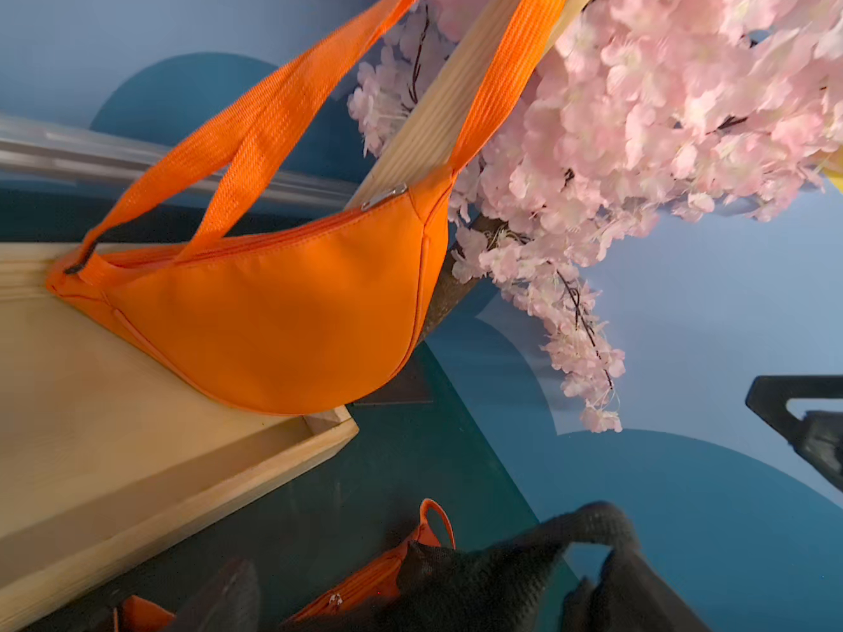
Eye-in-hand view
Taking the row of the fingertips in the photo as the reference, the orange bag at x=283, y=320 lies above it.
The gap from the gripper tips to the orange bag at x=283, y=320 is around 10.7 in.
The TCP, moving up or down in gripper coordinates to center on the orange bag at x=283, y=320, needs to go 2.7 in down.
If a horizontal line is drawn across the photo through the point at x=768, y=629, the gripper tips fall above it.
